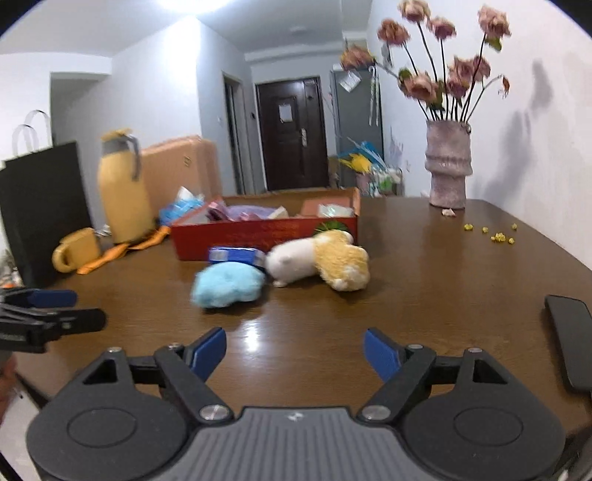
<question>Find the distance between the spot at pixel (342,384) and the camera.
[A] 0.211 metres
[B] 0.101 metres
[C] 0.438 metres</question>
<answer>[A] 0.211 metres</answer>
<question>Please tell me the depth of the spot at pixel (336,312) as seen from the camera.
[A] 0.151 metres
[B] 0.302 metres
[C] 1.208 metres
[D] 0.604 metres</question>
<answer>[B] 0.302 metres</answer>
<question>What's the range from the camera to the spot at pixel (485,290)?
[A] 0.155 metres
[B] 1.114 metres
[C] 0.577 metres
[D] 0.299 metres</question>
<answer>[D] 0.299 metres</answer>
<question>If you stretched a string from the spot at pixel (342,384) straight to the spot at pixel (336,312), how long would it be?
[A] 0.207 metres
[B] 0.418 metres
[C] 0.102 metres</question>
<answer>[C] 0.102 metres</answer>
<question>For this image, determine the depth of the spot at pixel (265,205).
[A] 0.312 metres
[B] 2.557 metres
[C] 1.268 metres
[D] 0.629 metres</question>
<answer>[D] 0.629 metres</answer>
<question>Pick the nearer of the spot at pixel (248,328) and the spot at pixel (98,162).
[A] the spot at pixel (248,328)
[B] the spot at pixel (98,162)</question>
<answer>[A] the spot at pixel (248,328)</answer>
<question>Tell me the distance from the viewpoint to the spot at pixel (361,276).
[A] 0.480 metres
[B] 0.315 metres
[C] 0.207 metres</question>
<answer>[B] 0.315 metres</answer>
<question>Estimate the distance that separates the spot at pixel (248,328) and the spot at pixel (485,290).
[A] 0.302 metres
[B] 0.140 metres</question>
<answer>[A] 0.302 metres</answer>
